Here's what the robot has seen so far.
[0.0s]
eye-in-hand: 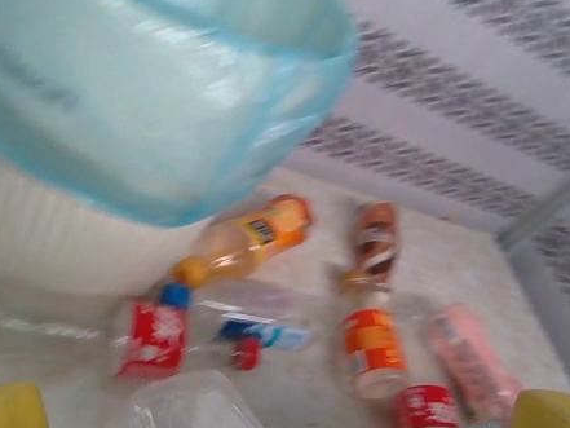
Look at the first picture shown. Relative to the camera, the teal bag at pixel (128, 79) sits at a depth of 24 cm.
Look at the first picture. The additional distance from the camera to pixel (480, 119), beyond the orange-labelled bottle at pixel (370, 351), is 26 cm.
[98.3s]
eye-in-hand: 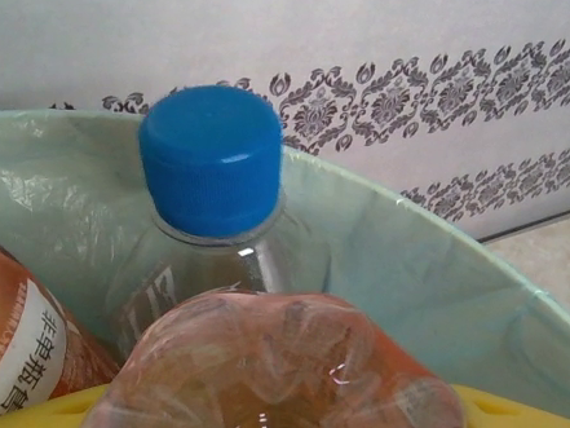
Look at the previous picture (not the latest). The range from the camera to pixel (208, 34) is 24 cm.
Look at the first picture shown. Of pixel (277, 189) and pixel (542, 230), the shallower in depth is pixel (277, 189).
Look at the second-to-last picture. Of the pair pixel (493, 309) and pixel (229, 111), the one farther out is pixel (493, 309).
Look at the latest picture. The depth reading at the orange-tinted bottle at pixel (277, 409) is 8 cm.
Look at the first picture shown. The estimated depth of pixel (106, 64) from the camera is 24 cm.
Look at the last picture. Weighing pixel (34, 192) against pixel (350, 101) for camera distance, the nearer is pixel (34, 192).
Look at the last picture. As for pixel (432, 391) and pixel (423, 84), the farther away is pixel (423, 84).
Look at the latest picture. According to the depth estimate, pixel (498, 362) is 13 cm from the camera.
